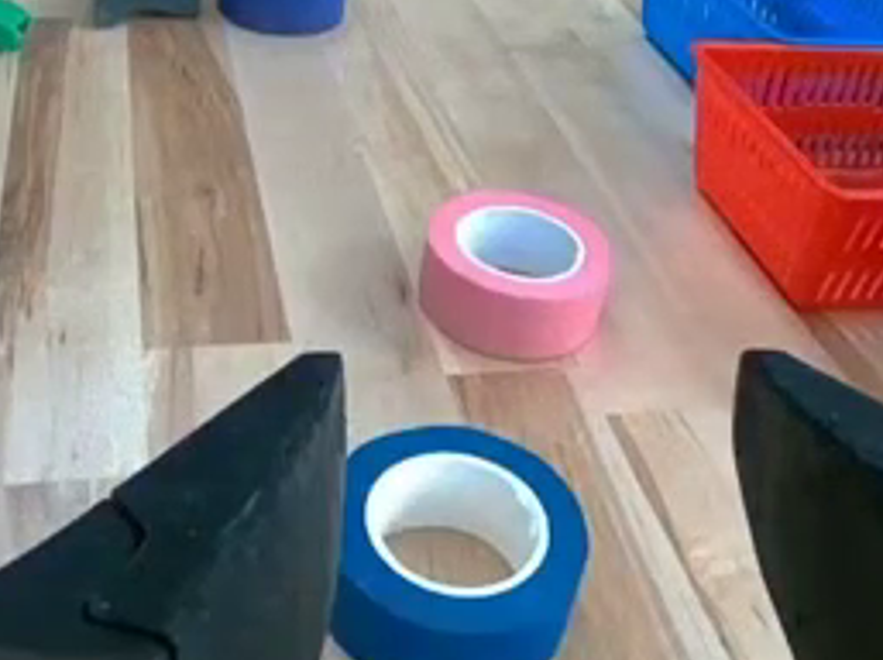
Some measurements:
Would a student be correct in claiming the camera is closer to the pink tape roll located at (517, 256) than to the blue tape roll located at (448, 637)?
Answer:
no
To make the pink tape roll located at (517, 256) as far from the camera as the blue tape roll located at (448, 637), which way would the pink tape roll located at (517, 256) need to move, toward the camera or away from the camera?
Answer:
toward the camera
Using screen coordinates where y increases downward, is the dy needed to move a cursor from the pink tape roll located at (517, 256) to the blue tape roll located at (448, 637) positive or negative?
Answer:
positive
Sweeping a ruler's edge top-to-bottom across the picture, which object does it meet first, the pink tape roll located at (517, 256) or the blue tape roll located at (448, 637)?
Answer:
the pink tape roll
